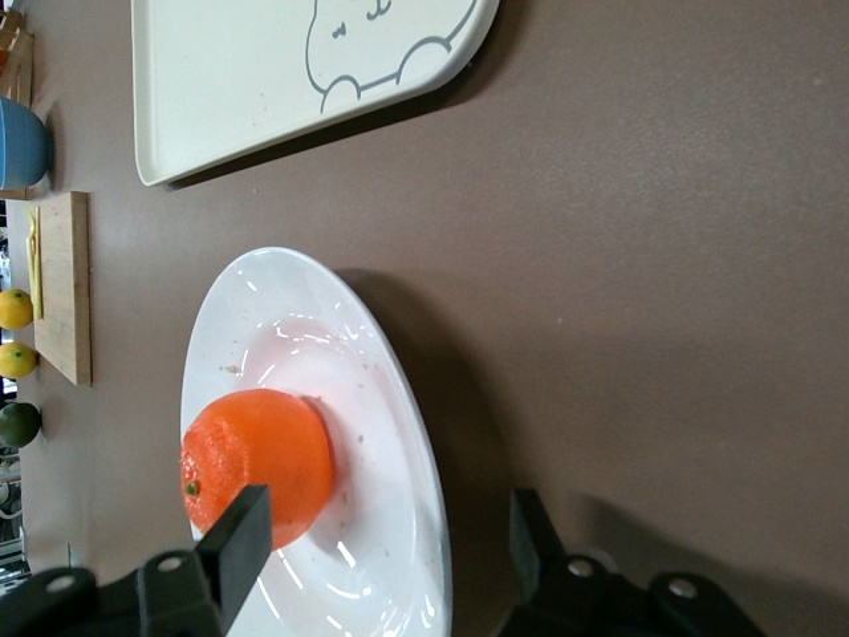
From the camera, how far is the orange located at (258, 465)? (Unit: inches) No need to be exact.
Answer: 8
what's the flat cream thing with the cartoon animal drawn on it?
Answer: It's a shallow tray with rounded corners.
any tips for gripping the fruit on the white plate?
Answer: Grip gently around its middle, don't squash it.
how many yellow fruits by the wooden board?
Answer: Two.
